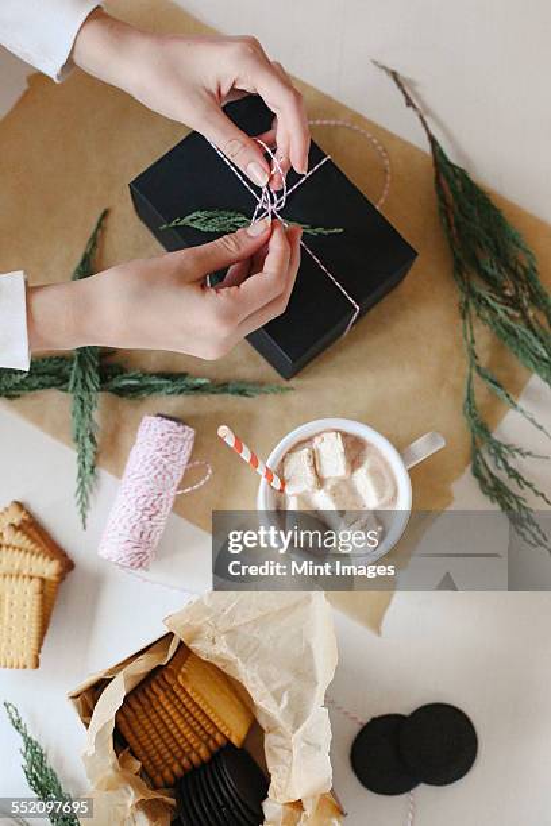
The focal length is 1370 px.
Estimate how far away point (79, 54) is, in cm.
79.3
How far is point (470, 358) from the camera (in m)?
0.857
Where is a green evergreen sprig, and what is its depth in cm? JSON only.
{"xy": [85, 390], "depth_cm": 85.1}
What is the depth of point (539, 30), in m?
0.884
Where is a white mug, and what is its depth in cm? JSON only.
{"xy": [386, 452], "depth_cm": 81.0}
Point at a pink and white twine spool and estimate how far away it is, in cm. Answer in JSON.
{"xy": [147, 491], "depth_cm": 82.4}
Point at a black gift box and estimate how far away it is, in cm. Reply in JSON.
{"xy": [311, 205], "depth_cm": 83.2}
